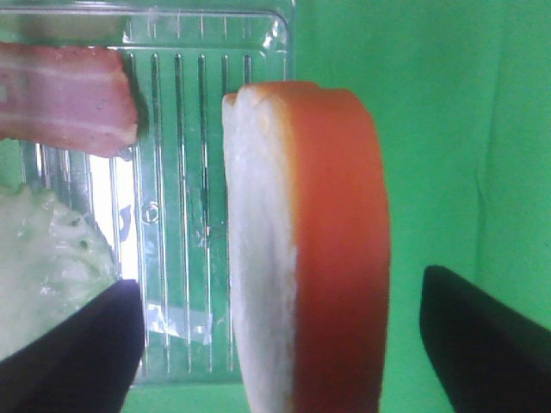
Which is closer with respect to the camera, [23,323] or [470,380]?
[470,380]

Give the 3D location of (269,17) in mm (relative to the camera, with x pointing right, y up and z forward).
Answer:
(-3, 83, 205)

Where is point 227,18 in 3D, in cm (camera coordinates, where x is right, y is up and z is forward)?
(-2.2, 8.2, 20.4)

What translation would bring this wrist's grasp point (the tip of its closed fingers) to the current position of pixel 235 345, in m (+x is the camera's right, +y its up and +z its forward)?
(-0.021, -0.051, 0.109)

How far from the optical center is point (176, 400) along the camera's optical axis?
0.768 feet

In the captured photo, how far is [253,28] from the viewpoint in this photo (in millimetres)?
206

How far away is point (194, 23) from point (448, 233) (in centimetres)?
16.8

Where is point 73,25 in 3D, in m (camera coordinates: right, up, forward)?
(-0.093, 0.076, 0.200)

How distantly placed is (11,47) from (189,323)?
15.4 centimetres

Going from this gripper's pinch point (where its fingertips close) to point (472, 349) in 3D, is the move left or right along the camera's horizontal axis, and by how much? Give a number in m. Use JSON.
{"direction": "right", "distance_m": 0.043}

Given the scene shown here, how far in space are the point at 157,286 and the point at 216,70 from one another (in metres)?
0.113

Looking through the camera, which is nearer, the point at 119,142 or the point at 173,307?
the point at 119,142

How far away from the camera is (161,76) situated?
20.7cm

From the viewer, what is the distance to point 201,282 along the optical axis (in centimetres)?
22.3

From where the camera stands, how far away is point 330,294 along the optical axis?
0.247ft

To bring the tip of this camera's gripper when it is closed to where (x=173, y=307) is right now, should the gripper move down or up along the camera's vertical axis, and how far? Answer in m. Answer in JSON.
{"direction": "down", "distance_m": 0.029}

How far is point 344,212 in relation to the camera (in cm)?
7.7

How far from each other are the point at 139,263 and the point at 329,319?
0.163m

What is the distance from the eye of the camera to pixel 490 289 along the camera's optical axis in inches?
9.41

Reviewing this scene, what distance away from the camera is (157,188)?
214mm

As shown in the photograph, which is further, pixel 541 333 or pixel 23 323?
pixel 23 323

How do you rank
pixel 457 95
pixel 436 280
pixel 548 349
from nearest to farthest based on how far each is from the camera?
pixel 548 349 < pixel 436 280 < pixel 457 95

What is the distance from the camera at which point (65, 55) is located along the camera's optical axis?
198 mm

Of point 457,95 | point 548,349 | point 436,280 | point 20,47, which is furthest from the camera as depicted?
point 457,95

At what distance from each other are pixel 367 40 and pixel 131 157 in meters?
0.128

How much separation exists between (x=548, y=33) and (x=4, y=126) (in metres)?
0.261

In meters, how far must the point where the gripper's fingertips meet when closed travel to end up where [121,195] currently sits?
0.123
